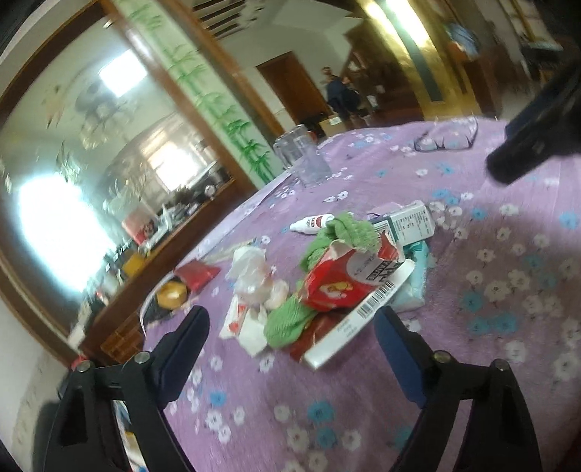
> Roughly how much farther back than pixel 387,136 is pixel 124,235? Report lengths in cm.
Roughly 33.8 cm.
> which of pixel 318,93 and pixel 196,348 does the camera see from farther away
Probably pixel 318,93.
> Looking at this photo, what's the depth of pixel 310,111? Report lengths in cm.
Around 443.5 cm.
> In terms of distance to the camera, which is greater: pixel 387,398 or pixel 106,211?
Pixel 106,211 lies farther out.
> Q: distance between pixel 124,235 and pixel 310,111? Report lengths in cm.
Best guess: 458.3 cm.
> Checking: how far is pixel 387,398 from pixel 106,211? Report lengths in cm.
Best guess: 118.8 cm.
